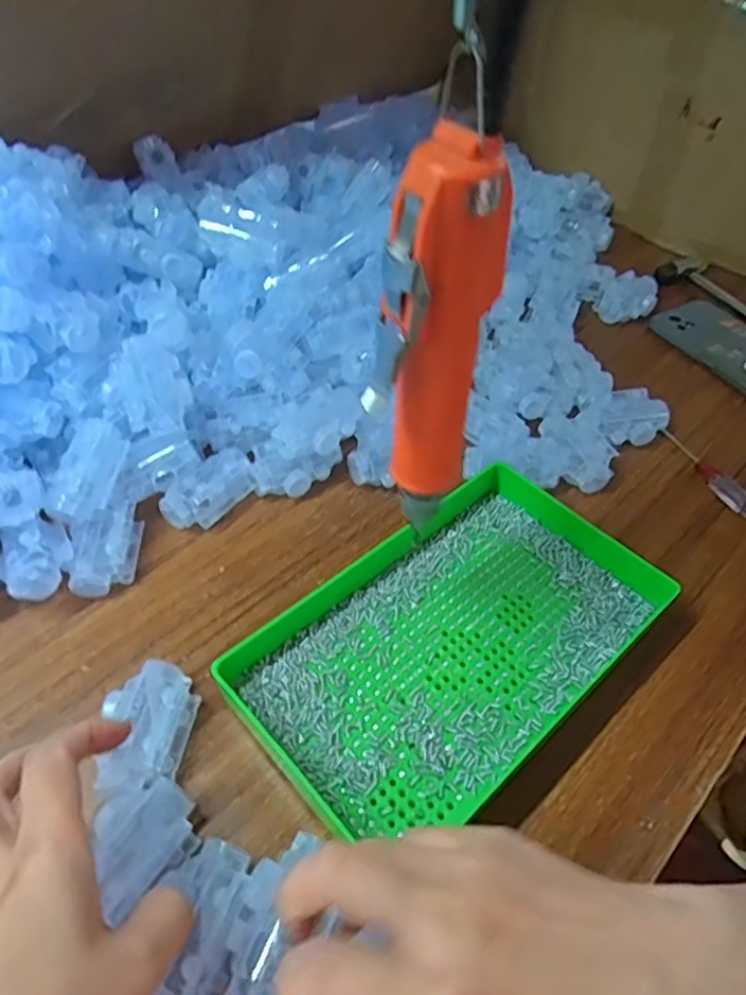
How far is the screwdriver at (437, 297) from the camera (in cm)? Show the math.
Edge pixels: (474, 130), (406, 515)
Actual span across the line of sight ≈ 16.8 cm
Span in pixels = sqrt((474 - 406)^2 + (515 - 130)^2) = 391 px
Focal length ≈ 650 px
Distance from the camera = focal length * actual span / span in pixels = 650 * 16.8 / 391 = 27.9 cm
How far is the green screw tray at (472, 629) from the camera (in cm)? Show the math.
Edge pixels: (298, 794), (617, 540)
Actual span across the line of sight ≈ 24.3 cm
Span in pixels = sqrt((617 - 298)^2 + (794 - 540)^2) = 408 px
Distance from the camera = focal length * actual span / span in pixels = 650 * 24.3 / 408 = 38.7 cm
